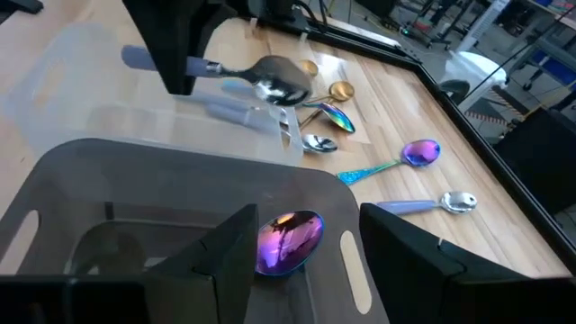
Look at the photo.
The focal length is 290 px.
**Question:** In this image, which is closer: point column 325, row 88 or point column 523, row 68?
**Answer:** Checking point column 325, row 88 against point column 523, row 68, the one with less depth is point column 325, row 88.

**Question:** Is the distance from the camera to point column 570, row 76 smaller than the distance from the camera to point column 130, row 125? True or false?
**Answer:** false

**Question:** Camera distance of point column 338, row 283, in metres?
**Answer:** The depth of point column 338, row 283 is 0.211 m.

**Question:** how far point column 338, row 283 from point column 325, row 88
(in metres)
**Answer:** The estimated distance from point column 325, row 88 to point column 338, row 283 is 0.357 m.

**Question:** Please compute the straight-line distance between point column 523, row 68 and point column 130, row 125. (in metres)
**Answer:** The estimated distance from point column 130, row 125 to point column 523, row 68 is 6.360 m.

**Question:** Which one is more distant from the lens: point column 415, row 107 or point column 563, row 71?
**Answer:** Comparing how far point column 415, row 107 and point column 563, row 71 are from the camera, the farther is point column 563, row 71.

**Question:** How far is point column 415, row 107 from point column 563, row 71, in metres?
**Answer:** Between point column 415, row 107 and point column 563, row 71, the distance is 5.284 m.

